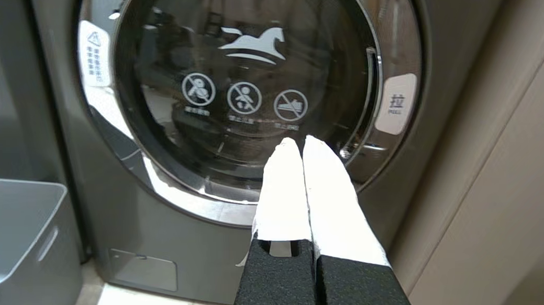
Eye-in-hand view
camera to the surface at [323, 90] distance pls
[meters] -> 0.544 m
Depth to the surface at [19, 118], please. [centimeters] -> 63.2 cm
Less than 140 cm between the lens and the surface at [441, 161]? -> yes
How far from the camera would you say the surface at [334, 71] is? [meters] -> 0.529 m
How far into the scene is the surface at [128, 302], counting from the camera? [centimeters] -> 81.4 cm
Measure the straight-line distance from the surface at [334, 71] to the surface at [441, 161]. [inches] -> 10.5 in
